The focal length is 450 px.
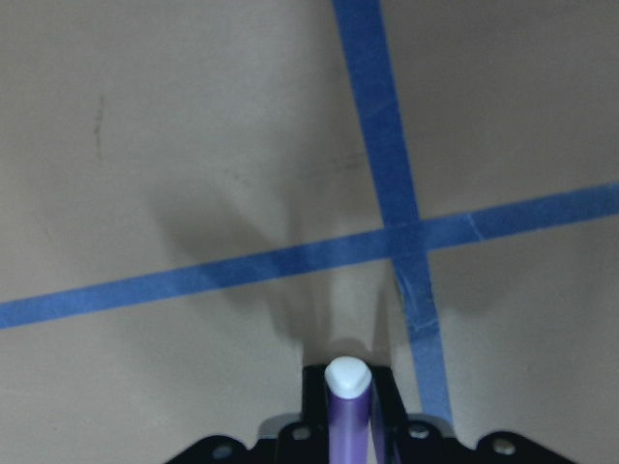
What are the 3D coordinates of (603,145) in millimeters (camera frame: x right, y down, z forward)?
(73, -22, 112)

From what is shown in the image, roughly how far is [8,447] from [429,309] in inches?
7.19

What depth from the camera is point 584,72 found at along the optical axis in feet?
0.340

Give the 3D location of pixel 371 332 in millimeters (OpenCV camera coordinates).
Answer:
(19, 32, 145)

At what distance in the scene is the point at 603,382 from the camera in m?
0.151

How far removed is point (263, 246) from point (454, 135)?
6.0 centimetres

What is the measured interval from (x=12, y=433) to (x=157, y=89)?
16.1 centimetres

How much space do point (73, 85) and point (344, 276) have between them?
0.089 metres

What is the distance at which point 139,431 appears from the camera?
0.578 ft

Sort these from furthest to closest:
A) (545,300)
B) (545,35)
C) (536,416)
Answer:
(536,416), (545,300), (545,35)

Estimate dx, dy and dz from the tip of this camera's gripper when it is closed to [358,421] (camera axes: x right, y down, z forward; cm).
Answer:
(0.0, -0.6, -3.7)

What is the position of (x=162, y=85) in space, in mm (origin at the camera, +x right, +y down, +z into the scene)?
(-37, -37, 111)

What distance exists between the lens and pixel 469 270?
0.432 ft

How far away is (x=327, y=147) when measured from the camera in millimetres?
116

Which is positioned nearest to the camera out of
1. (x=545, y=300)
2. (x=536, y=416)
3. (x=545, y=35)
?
(x=545, y=35)

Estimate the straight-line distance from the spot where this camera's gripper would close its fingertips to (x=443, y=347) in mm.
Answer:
39

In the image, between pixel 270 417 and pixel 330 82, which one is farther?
pixel 270 417

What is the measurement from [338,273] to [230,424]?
8.1cm

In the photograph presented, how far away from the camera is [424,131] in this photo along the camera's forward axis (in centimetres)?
11.3

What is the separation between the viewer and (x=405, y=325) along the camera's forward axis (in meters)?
0.143

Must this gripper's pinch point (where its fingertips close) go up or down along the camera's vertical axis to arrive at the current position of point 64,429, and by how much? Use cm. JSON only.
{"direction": "down", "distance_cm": 2.1}

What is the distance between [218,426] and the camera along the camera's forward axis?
0.566ft

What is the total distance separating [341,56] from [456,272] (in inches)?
2.73

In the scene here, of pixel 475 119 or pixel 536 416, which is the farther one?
pixel 536 416

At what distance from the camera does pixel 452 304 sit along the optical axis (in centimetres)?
13.8

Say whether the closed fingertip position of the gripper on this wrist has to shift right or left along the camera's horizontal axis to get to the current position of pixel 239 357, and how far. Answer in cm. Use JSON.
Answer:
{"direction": "left", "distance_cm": 3.7}
